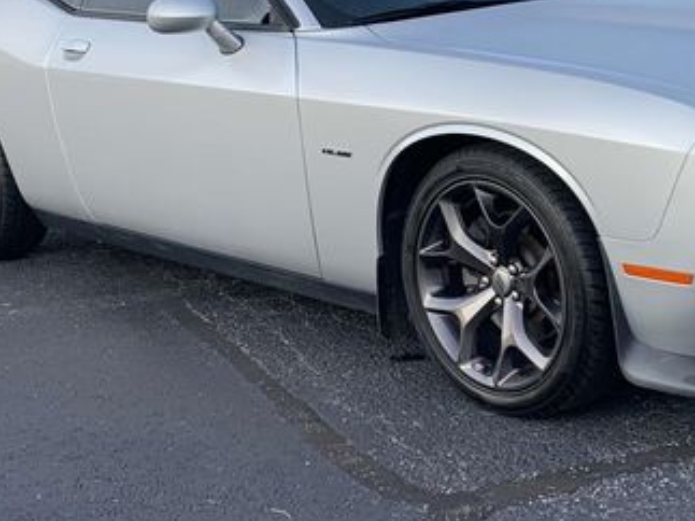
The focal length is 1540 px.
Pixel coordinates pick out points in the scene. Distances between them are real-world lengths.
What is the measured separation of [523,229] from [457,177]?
22cm

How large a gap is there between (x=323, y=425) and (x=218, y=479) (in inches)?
16.5

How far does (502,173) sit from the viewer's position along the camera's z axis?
3899 mm

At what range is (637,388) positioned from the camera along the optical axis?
168 inches

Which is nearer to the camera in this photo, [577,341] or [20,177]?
[577,341]

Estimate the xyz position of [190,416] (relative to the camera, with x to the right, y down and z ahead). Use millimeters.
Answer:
(-434, 432, 4345)

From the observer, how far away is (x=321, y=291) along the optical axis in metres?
4.62

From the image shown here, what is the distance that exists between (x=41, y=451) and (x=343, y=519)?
38.9 inches

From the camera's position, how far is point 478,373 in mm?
4143

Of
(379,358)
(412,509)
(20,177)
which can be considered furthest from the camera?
(20,177)

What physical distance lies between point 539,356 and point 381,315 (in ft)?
1.87

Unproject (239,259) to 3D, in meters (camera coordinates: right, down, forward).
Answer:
(-0.33, 0.00, 4.84)

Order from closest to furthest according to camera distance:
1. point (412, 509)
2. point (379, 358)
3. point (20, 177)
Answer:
point (412, 509) < point (379, 358) < point (20, 177)

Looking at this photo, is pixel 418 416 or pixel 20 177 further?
pixel 20 177

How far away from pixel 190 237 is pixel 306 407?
883mm

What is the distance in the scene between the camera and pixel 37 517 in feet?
12.3

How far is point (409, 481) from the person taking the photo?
149 inches

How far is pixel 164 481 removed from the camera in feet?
12.8

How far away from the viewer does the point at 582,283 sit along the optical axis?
12.4ft

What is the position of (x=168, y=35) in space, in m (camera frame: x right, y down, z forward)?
(-0.57, -0.72, 4.93)

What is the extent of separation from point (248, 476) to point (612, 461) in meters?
0.90

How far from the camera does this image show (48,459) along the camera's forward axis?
13.5 ft

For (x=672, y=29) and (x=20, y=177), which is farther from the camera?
(x=20, y=177)
